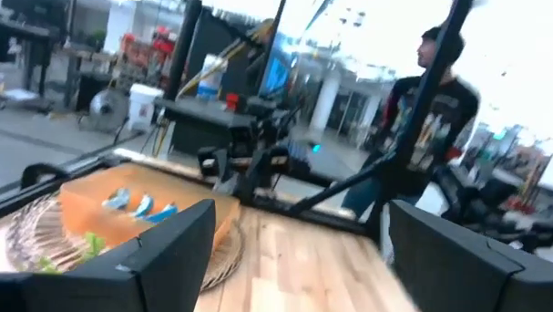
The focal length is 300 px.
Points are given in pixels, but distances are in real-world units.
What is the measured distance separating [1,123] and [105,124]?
88.8 cm

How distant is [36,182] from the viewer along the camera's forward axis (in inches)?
22.95

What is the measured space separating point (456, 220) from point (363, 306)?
1.530ft

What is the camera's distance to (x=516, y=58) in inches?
110.26

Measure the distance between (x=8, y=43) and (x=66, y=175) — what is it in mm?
3992

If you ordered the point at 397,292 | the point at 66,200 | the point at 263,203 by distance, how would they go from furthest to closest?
the point at 263,203, the point at 397,292, the point at 66,200

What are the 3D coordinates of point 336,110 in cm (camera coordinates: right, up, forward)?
(79.9, 60.0, 394.5)

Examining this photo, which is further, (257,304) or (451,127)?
(451,127)

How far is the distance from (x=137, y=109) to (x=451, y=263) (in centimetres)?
376.5

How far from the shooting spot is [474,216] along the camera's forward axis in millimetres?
796

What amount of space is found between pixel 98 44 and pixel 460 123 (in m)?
4.264

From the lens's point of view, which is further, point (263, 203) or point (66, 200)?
point (263, 203)

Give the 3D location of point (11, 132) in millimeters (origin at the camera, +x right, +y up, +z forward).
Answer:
(-2274, 199, 2500)

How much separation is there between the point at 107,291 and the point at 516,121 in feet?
12.236

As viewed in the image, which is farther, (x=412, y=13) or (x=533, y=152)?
(x=412, y=13)

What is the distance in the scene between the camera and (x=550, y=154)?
267.2 cm

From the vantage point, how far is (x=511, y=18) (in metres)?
2.725

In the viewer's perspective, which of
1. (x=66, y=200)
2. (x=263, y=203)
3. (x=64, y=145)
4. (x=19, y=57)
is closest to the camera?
(x=66, y=200)

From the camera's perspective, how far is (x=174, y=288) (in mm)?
71

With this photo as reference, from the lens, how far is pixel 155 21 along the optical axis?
3.679 m

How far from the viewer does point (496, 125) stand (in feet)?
9.648

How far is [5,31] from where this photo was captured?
3.255 m

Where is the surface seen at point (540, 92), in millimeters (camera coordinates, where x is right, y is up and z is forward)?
(2521, 604, 2804)
